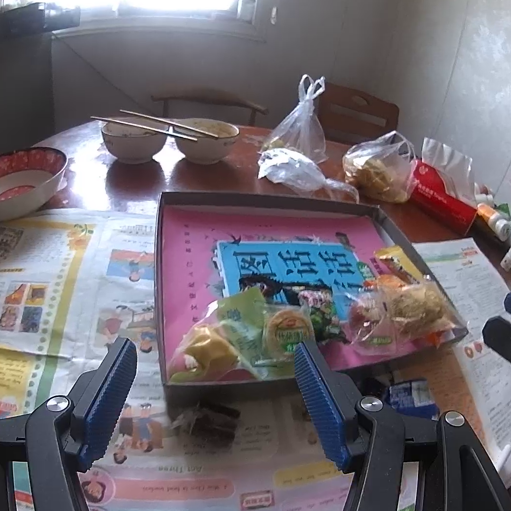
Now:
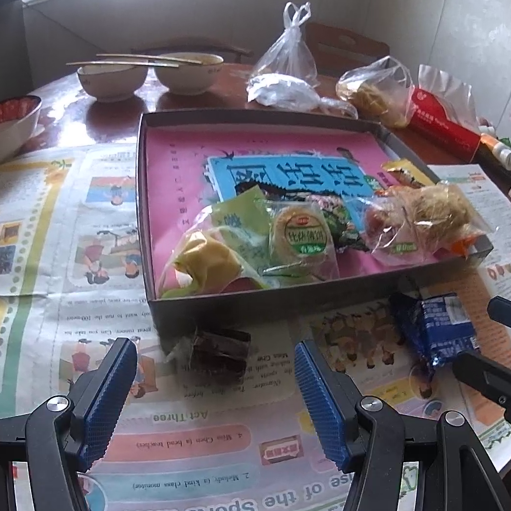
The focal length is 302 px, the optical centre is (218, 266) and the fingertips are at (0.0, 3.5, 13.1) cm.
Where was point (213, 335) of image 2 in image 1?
[210, 412]
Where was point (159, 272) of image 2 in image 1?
[170, 354]
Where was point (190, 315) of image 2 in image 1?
[194, 394]
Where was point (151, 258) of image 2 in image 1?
[164, 340]
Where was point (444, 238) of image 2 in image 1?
[416, 332]
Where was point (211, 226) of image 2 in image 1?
[216, 320]
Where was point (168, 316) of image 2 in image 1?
[177, 394]
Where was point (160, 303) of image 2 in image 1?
[171, 386]
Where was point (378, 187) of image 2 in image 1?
[369, 274]
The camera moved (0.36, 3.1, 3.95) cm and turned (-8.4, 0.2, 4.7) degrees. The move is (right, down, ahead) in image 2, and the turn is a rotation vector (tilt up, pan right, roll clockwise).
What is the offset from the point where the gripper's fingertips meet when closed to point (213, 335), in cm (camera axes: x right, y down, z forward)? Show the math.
Same point in image 1: (210, 412)
Lens distortion: too large to triangulate
Estimated depth ≈ 14.4 cm
Right of the camera = (x − centre x) × depth ÷ focal length = (213 − 218) × 14.4 ÷ 302 = -0.2 cm
Down from the camera = (y − centre y) × depth ÷ focal length = (335 − 266) × 14.4 ÷ 302 = 3.3 cm
From the fingertips = (right, down, depth) − fingertips = (-0.2, 3.3, 14.4) − (0.0, 3.5, 13.1) = (-0.2, -0.2, 1.3) cm
Would closing now pinch that exact spot? maybe
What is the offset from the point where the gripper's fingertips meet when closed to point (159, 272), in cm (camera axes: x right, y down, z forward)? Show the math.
Same point in image 1: (170, 354)
Lens distortion: too large to triangulate
Estimated depth ≈ 18.4 cm
Right of the camera = (x − centre x) × depth ÷ focal length = (159 − 218) × 18.4 ÷ 302 = -3.6 cm
Down from the camera = (y − centre y) × depth ÷ focal length = (272 − 266) × 18.4 ÷ 302 = 0.4 cm
From the fingertips = (right, down, depth) − fingertips = (-3.6, 0.4, 18.4) − (0.0, 3.5, 13.1) = (-3.6, -3.1, 5.3) cm
Would closing now pinch that exact spot? no
